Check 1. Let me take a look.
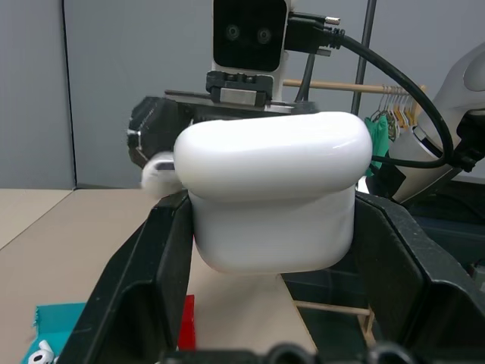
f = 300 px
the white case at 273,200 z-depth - 86 millimeters
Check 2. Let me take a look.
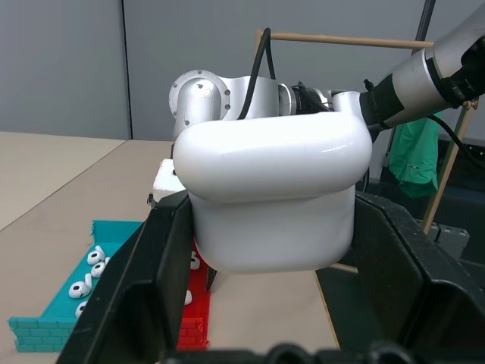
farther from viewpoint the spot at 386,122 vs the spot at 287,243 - The spot at 386,122
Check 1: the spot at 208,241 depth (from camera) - 93 millimeters
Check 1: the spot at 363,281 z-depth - 83 millimeters
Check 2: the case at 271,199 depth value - 82 millimeters
